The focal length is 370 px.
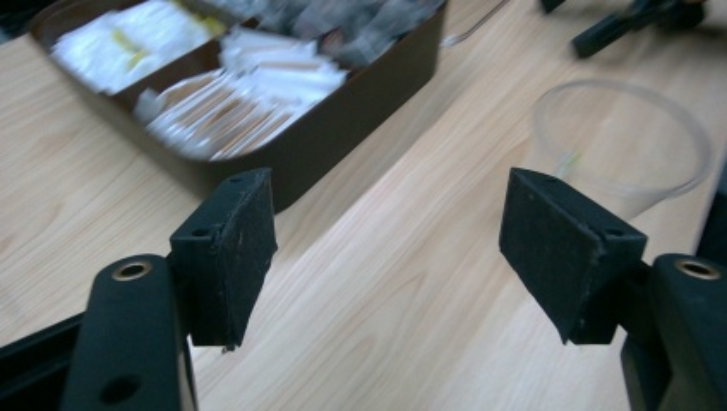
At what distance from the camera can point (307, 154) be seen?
0.239 meters

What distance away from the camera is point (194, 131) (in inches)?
8.88

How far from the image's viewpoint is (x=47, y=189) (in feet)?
0.879

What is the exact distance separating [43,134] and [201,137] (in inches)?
7.22

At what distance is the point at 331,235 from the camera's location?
242mm

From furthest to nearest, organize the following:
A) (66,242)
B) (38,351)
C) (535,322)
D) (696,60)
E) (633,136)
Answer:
1. (696,60)
2. (66,242)
3. (535,322)
4. (633,136)
5. (38,351)

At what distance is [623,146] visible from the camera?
19.3cm

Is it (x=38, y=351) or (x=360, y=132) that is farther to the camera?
(x=360, y=132)

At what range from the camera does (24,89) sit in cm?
33.5

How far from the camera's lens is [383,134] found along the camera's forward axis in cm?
29.3

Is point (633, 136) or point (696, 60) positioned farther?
point (696, 60)

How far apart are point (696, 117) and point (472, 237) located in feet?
0.744

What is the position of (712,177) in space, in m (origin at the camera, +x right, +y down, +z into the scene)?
(0.249, -0.020, 0.264)

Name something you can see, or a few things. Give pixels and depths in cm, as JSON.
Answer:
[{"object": "cup", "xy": [621, 146], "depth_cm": 19.4}]

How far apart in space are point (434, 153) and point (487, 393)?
164 mm

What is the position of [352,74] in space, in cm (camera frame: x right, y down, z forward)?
(-0.8, -8.9, 25.2)

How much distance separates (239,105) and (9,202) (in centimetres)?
18.3

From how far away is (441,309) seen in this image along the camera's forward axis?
213 mm
